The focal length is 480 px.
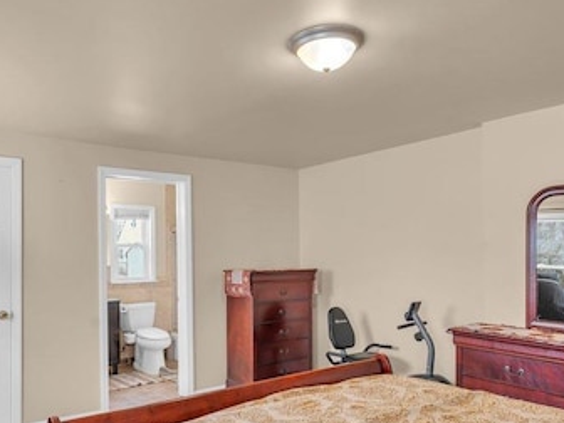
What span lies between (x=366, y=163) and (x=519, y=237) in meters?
1.64

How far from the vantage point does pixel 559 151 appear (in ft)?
11.0

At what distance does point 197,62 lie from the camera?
247 cm

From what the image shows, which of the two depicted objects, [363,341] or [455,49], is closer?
[455,49]

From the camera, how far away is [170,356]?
6.06 m

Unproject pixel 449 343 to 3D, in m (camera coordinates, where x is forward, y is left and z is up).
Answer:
(3.98, -1.34, -1.09)

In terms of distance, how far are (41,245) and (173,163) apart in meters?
1.43

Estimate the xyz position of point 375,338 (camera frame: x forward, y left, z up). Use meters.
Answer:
(4.57, -0.87, -1.22)

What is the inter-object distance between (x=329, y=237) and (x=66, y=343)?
278 cm

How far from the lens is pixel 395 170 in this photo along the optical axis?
451 cm

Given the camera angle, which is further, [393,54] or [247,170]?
[247,170]

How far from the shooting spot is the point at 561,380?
2.84 metres

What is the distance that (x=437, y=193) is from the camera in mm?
4192

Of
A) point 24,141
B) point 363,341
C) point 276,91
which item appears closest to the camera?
point 276,91

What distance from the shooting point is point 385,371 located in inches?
111

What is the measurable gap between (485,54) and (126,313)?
4700 millimetres

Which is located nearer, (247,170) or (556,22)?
(556,22)

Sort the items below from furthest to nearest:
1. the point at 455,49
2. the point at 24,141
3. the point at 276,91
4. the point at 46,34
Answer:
the point at 24,141, the point at 276,91, the point at 455,49, the point at 46,34

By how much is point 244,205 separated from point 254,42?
9.30 ft

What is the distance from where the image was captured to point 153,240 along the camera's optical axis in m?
6.23

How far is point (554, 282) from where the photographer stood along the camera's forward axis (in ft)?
10.9

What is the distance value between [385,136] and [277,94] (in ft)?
4.72

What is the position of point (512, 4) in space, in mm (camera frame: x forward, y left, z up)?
(2075, -896, 807)
